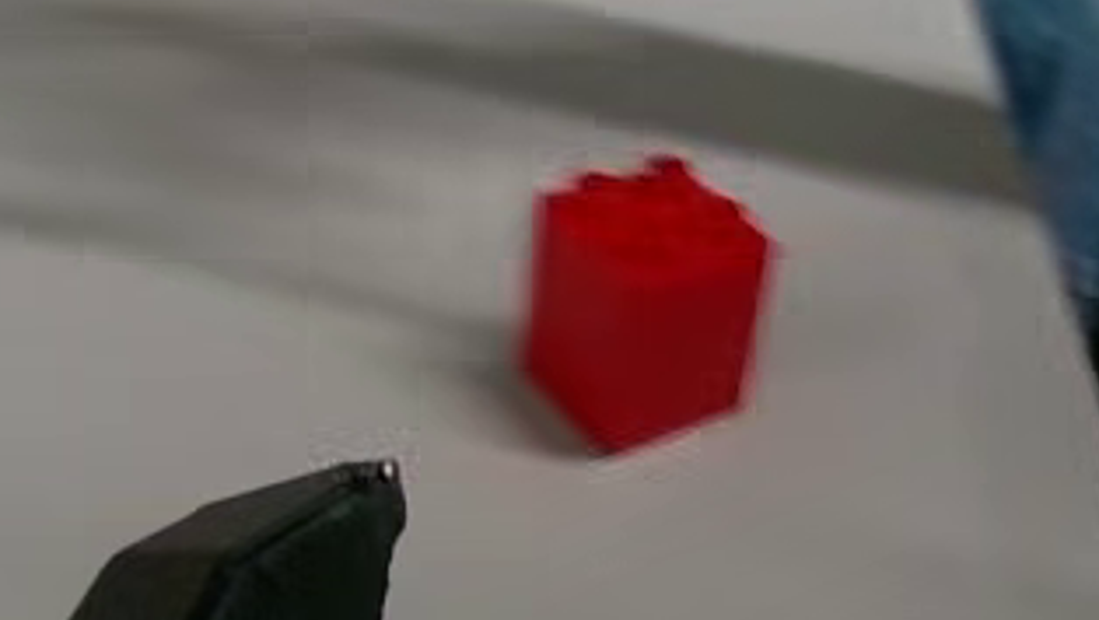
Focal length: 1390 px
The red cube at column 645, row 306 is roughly 4 centimetres across.
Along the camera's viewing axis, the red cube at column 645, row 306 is 22 centimetres out.
